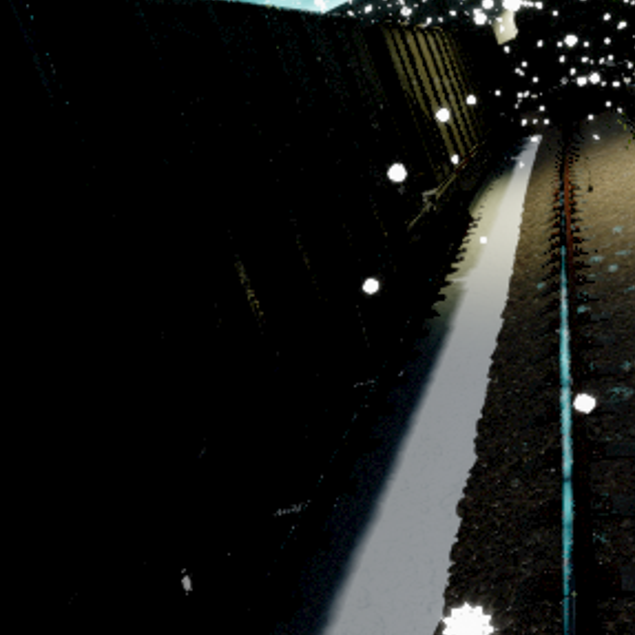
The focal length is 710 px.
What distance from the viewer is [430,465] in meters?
6.38

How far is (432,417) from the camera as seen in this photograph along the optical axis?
721 cm

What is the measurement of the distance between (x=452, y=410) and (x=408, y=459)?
94cm

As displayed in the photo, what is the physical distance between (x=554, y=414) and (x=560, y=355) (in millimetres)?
909

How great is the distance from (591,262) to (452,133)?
4.98 m

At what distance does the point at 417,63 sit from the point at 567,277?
597cm

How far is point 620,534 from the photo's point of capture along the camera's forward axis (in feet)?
15.3

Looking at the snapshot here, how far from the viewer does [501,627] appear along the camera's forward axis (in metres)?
4.35

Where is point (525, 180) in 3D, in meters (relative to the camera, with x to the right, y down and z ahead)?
(5.54, -3.74, 18.83)

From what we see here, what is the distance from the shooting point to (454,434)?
6807mm

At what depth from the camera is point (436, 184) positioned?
1163 centimetres

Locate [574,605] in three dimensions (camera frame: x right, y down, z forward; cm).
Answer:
(131, 143, 394)

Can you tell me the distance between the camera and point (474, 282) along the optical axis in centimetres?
1113

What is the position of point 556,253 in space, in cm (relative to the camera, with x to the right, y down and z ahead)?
(360, -103, 1086)

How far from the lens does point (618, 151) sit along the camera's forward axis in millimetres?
17251

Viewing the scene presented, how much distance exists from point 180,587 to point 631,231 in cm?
894

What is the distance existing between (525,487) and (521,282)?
5437mm

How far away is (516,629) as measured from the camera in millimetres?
4268
